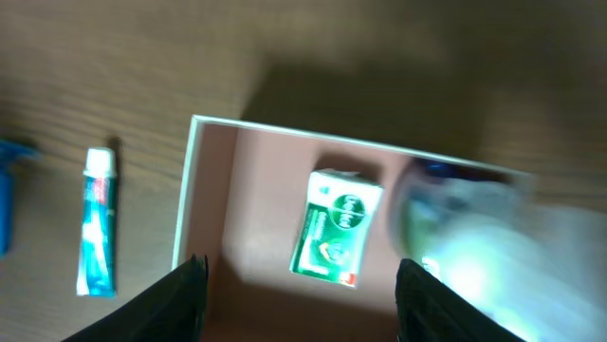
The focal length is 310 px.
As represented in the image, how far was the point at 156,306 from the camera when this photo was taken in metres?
0.07

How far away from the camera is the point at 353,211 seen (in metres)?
0.24

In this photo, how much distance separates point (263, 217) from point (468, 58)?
8.55 inches

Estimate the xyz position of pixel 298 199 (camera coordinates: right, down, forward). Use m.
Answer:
(-0.002, 0.026, 0.272)

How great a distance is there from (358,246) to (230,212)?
116 mm

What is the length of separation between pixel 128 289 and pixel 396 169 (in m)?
0.28

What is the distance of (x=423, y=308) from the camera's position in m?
0.07

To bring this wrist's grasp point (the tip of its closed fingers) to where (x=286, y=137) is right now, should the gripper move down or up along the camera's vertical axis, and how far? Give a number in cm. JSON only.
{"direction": "up", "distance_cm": 6.3}

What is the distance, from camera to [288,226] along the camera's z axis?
0.28 meters

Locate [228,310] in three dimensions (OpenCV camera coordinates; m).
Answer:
(-0.068, 0.132, 0.287)

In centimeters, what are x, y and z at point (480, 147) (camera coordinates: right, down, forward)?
(15.0, -1.8, 25.5)

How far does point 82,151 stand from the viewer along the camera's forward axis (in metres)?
0.28

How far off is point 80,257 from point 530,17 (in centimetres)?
45.0

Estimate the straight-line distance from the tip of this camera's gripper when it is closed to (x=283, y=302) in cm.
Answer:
20.8

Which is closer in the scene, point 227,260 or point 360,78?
point 360,78

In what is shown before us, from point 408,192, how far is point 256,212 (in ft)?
0.43

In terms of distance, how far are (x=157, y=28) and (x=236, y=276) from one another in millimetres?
232

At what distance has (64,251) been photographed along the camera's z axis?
0.30m

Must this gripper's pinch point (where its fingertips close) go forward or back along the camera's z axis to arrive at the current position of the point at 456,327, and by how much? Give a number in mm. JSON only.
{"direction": "back", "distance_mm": 35}

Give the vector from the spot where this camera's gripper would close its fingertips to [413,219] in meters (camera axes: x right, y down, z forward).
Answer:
(0.088, 0.004, 0.143)

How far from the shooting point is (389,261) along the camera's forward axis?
27.1 centimetres

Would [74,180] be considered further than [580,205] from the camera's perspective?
Yes

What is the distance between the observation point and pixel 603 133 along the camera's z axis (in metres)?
0.25

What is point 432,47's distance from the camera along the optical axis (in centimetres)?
25.0

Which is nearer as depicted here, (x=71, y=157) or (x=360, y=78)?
(x=360, y=78)
